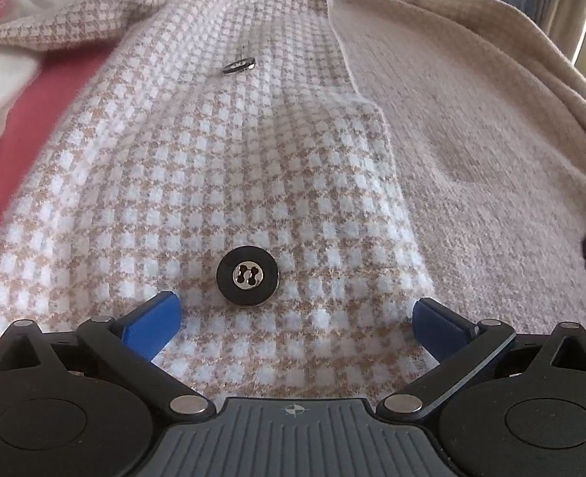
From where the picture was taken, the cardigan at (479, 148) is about 23.2 cm away.
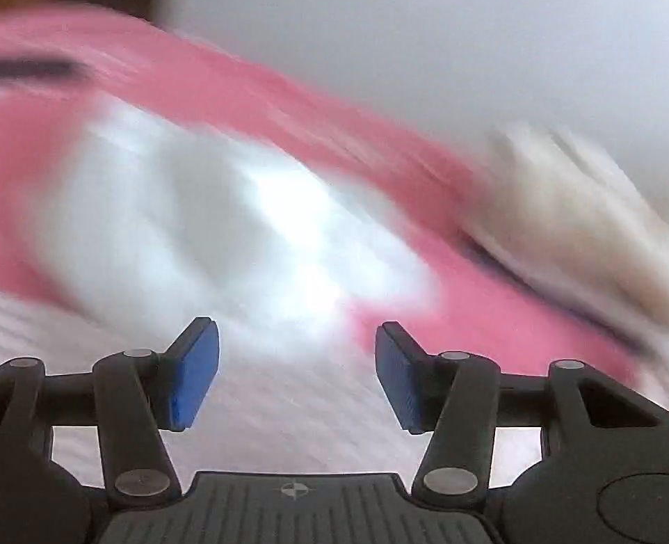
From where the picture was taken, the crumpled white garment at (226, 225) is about 28.1 cm away.
